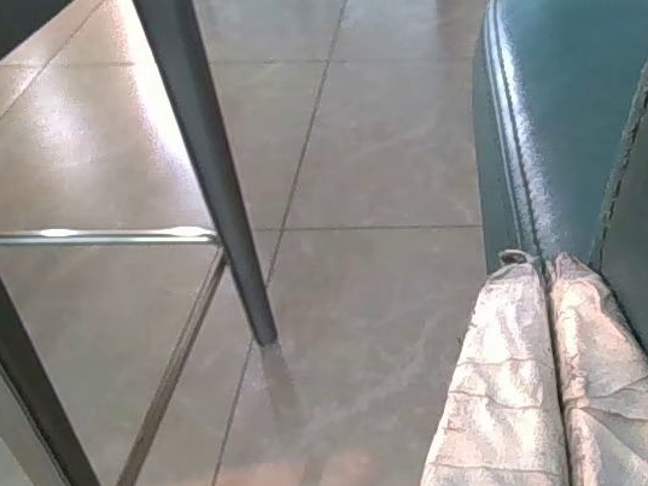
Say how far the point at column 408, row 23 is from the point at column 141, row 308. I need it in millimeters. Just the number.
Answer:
1046
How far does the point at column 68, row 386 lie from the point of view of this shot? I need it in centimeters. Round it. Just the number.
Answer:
108
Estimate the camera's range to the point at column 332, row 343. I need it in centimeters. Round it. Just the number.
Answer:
108
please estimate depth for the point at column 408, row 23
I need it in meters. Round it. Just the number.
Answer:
1.90
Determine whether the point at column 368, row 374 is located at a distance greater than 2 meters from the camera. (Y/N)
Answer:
N
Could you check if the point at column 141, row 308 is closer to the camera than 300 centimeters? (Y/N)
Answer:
Y
